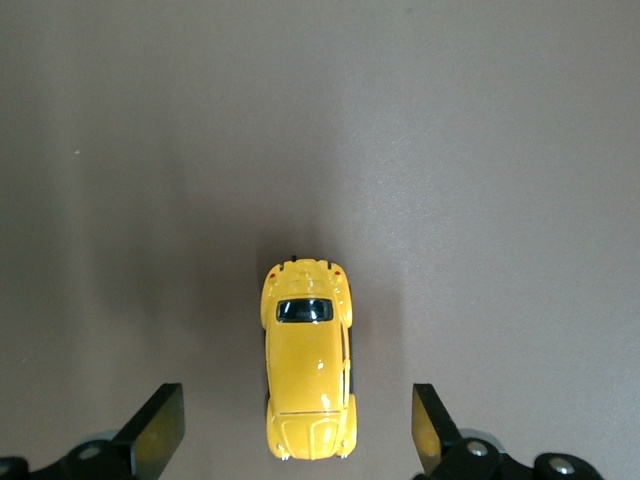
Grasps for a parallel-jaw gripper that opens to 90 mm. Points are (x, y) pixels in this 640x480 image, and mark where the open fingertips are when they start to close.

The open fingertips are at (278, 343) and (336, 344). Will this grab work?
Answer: No

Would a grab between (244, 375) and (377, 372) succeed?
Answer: Yes

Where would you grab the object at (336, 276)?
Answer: [[251, 359], [368, 356]]

